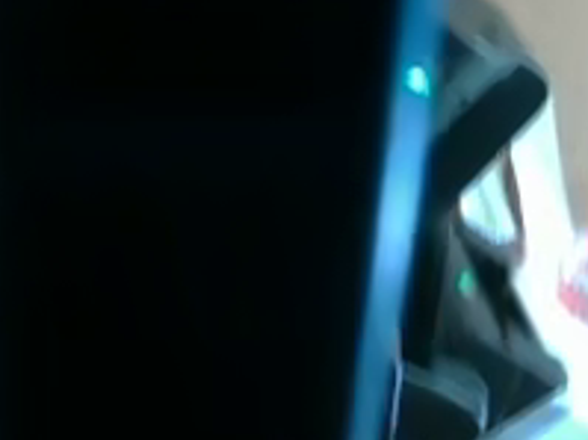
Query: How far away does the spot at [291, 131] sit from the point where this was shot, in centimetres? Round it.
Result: 6 centimetres
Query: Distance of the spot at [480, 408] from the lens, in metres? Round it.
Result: 0.29 metres
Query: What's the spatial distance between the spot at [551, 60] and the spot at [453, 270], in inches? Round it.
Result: 31 inches
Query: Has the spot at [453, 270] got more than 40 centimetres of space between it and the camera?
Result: no
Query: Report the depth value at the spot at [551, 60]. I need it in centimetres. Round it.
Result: 102 centimetres
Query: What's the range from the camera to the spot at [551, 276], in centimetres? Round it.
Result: 115 centimetres
